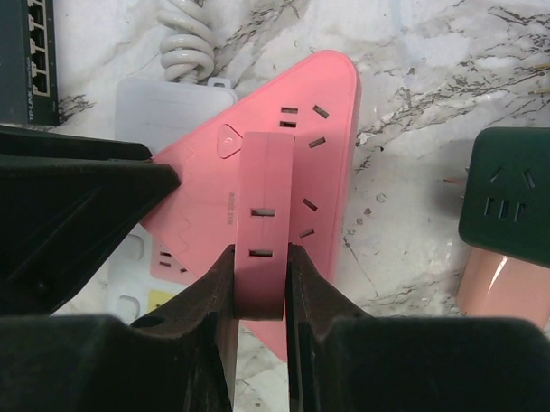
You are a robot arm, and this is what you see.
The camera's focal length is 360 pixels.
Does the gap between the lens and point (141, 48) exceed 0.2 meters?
Yep

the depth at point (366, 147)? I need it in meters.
0.211 meters

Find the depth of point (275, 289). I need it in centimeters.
11.0 centimeters

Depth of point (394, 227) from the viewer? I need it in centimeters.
21.4 centimeters

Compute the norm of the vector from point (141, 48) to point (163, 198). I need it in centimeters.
12.0 centimeters

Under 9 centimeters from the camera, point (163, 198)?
Nope

